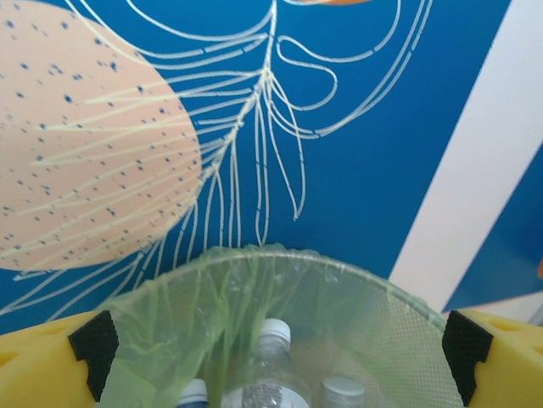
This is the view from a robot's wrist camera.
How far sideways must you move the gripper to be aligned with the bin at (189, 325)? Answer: Roughly 6.4 cm left.
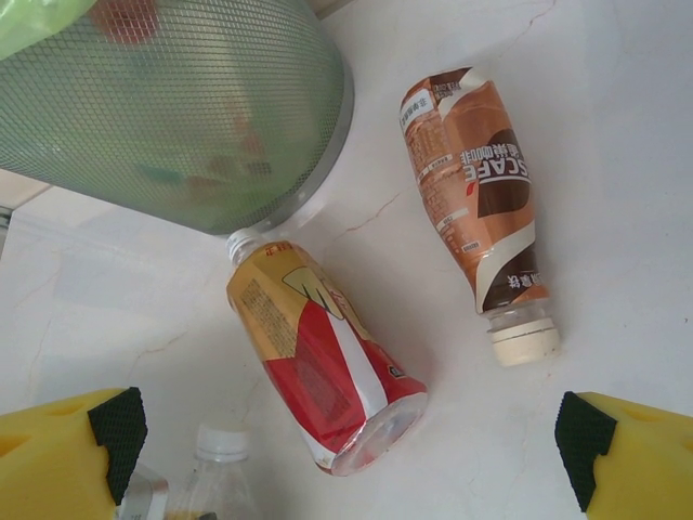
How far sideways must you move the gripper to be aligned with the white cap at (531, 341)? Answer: Roughly 8.8 cm right.
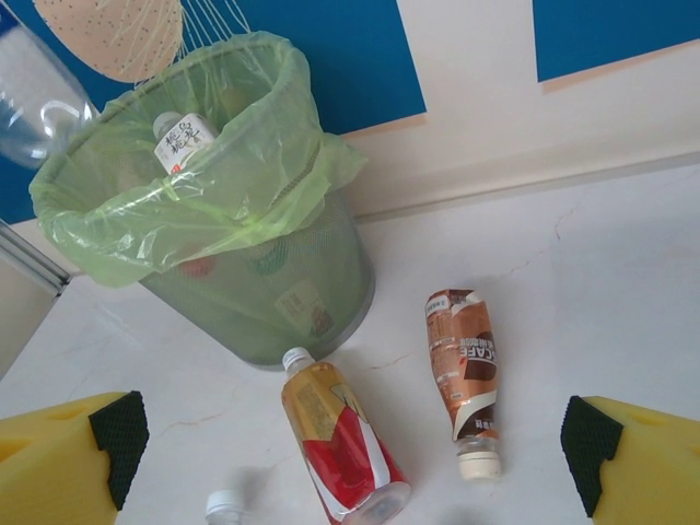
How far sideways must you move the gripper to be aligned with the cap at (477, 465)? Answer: Roughly 9.9 cm right.
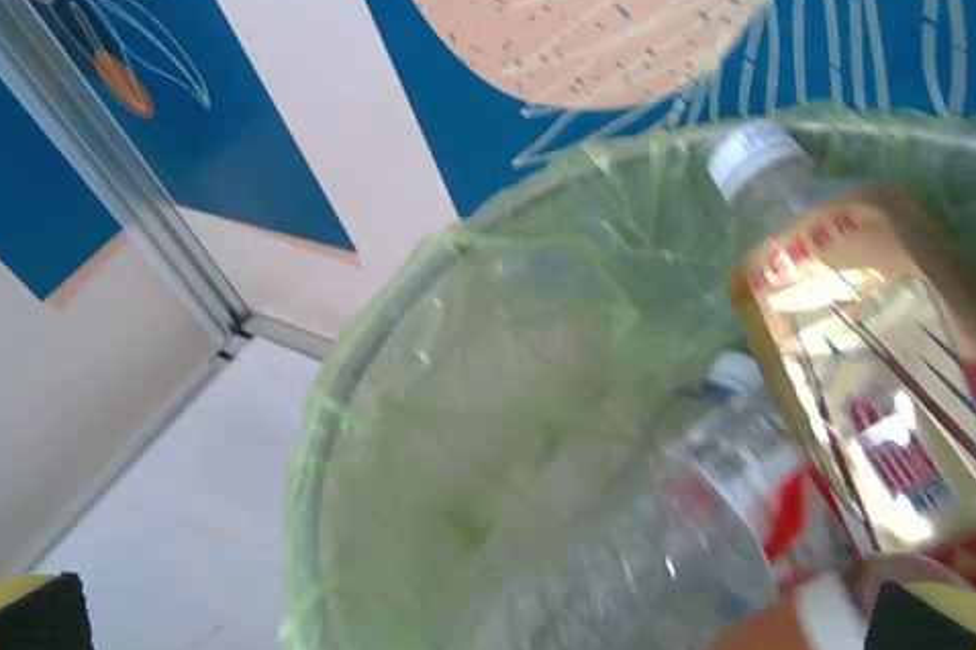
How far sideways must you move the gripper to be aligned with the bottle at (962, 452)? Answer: Roughly 12.8 cm right.
